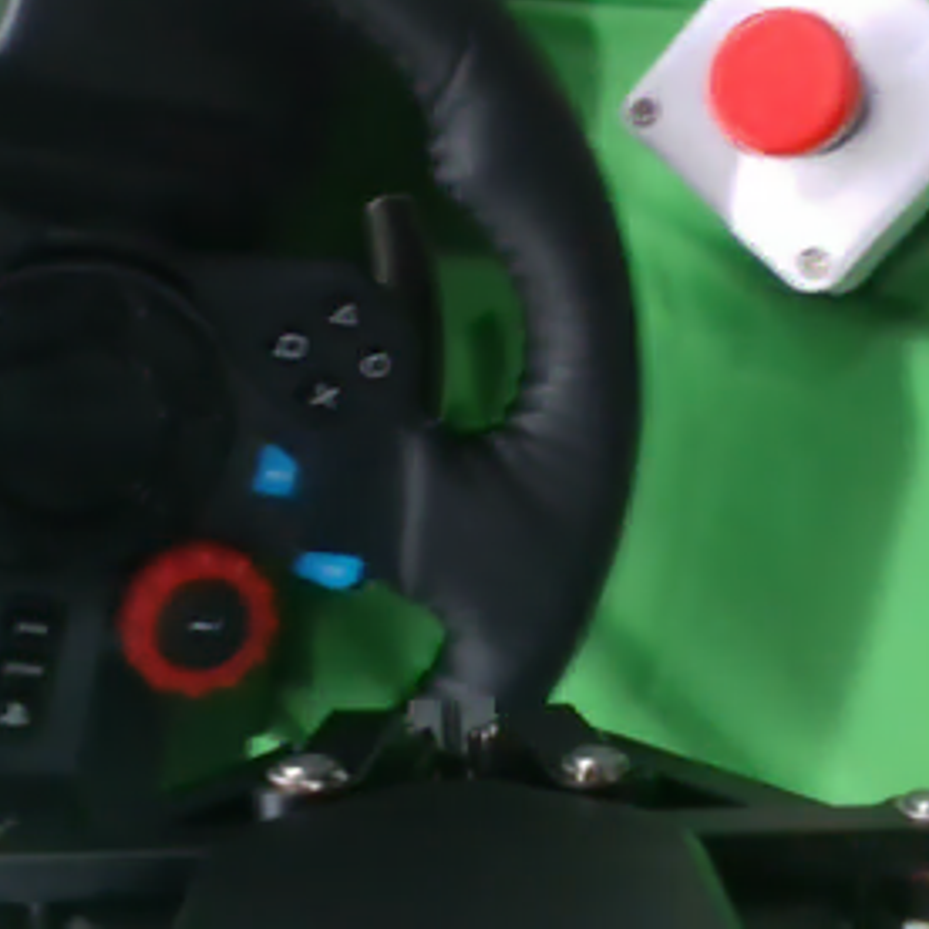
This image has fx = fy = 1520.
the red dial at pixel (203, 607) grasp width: 3.5 cm
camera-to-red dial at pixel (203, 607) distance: 35.0 cm
